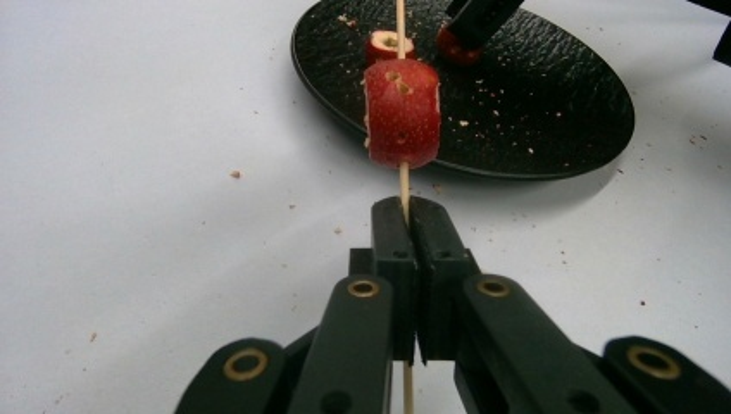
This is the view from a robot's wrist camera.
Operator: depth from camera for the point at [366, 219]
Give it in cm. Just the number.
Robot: 16.9
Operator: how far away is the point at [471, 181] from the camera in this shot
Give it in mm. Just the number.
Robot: 193
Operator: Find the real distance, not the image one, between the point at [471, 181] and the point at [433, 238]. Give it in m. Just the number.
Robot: 0.118
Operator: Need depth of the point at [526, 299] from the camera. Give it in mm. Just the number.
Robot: 67
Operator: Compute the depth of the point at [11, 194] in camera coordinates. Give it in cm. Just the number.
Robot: 15.4
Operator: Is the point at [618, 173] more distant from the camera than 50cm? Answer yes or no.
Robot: no
